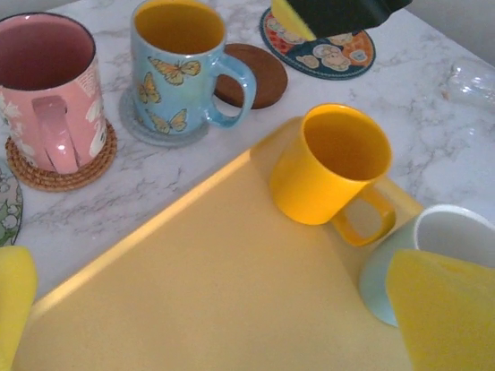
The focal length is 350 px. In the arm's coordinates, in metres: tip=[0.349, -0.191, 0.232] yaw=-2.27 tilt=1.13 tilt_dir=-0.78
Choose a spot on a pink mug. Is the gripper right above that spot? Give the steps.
Pink mug: at (34, 58)
Where the gripper would land: (168, 353)
Error right in the image ≈ -0.137 m
Error up in the image ≈ 0.211 m
Image right, in the arm's axes = (cos(yaw), sin(yaw)) = (cos(-2.27), sin(-2.27)) = (-0.644, -0.765)
Image up, in the arm's axes = (-sin(yaw), cos(yaw)) = (0.765, -0.644)
Move = error right × image right + error up × image up = -0.137 × (-0.644, -0.765) + 0.211 × (0.765, -0.644) = (0.250, -0.031) m
New position = tip + move = (0.349, -0.191) + (0.250, -0.031) = (0.599, -0.222) m
Length of the move = √(0.250² + (-0.031)²) = 0.252 m
Lined up (within 0.02 m)? 0.252 ≥ 0.02, so no
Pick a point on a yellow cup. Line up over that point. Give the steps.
Yellow cup: at (328, 150)
Where the gripper would land: (168, 353)
Error right in the image ≈ 0.146 m
Error up in the image ≈ 0.179 m
Image right, in the arm's axes = (cos(yaw), sin(yaw)) = (cos(-2.27), sin(-2.27)) = (-0.644, -0.765)
Image up, in the arm's axes = (-sin(yaw), cos(yaw)) = (0.765, -0.644)
Move = error right × image right + error up × image up = 0.146 × (-0.644, -0.765) + 0.179 × (0.765, -0.644) = (0.043, -0.227) m
New position = tip + move = (0.349, -0.191) + (0.043, -0.227) = (0.392, -0.418) m
Length of the move = √(0.043² + (-0.227)²) = 0.231 m
Lined up before the move (within 0.02 m)? 0.231 ≥ 0.02, so no
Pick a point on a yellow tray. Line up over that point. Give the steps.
Yellow tray: at (221, 287)
Where the gripper would land: (168, 353)
Error right in the image ≈ 0.042 m
Error up in the image ≈ 0.052 m
Image right, in the arm's axes = (cos(yaw), sin(yaw)) = (cos(-2.27), sin(-2.27)) = (-0.644, -0.765)
Image up, in the arm's axes = (-sin(yaw), cos(yaw)) = (0.765, -0.644)
Move = error right × image right + error up × image up = 0.042 × (-0.644, -0.765) + 0.052 × (0.765, -0.644) = (0.013, -0.066) m
New position = tip + move = (0.349, -0.191) + (0.013, -0.066) = (0.362, -0.257) m
Length of the move = √(0.013² + (-0.066)²) = 0.067 m
Lined up before the move (within 0.02 m)? 0.067 ≥ 0.02, so no
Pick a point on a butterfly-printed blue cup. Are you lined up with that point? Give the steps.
Butterfly-printed blue cup: at (177, 33)
Where the gripper would land: (168, 353)
Error right in the image ≈ -0.016 m, after correcting for the viewing angle (in raw pixels, the point is right of the landing spot)
Error up in the image ≈ 0.275 m
Image right, in the arm's axes = (cos(yaw), sin(yaw)) = (cos(-2.27), sin(-2.27)) = (-0.644, -0.765)
Image up, in the arm's axes = (-sin(yaw), cos(yaw)) = (0.765, -0.644)
Move = error right × image right + error up × image up = -0.016 × (-0.644, -0.765) + 0.275 × (0.765, -0.644) = (0.221, -0.165) m
New position = tip + move = (0.349, -0.191) + (0.221, -0.165) = (0.570, -0.356) m
Length of the move = √(0.221² + (-0.165)²) = 0.276 m
Lined up (within 0.02 m)? 0.276 ≥ 0.02, so no
